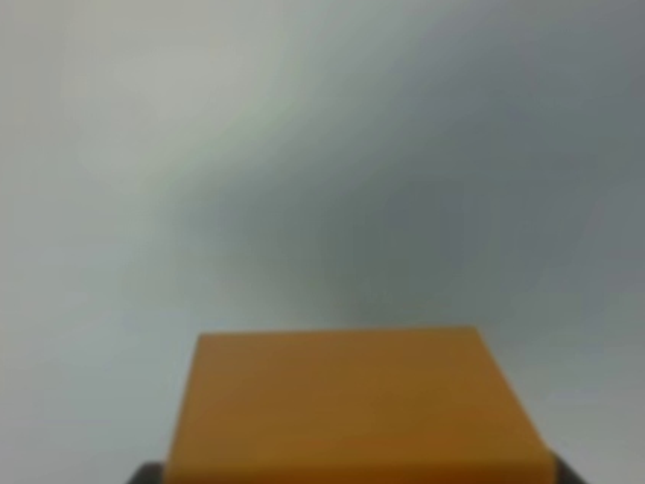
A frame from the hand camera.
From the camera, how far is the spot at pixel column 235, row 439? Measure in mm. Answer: 103 mm from the camera.
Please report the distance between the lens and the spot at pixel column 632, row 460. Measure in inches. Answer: The spot at pixel column 632, row 460 sits about 7.8 in away.
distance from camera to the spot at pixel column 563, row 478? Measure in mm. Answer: It's 105 mm away.
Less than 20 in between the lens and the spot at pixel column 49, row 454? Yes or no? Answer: Yes
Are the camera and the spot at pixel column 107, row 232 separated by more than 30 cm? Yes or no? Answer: No
